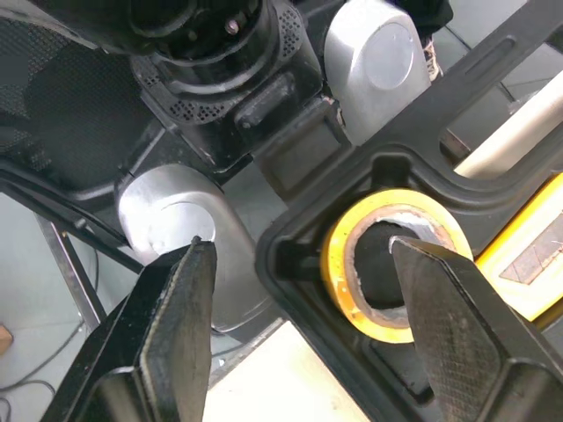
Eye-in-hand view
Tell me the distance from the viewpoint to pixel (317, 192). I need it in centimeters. 13
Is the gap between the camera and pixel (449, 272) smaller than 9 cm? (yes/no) yes
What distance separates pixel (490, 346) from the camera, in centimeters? 6
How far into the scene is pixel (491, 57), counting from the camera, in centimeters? 13
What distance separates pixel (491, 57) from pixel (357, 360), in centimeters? 12
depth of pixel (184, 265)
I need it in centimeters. 8
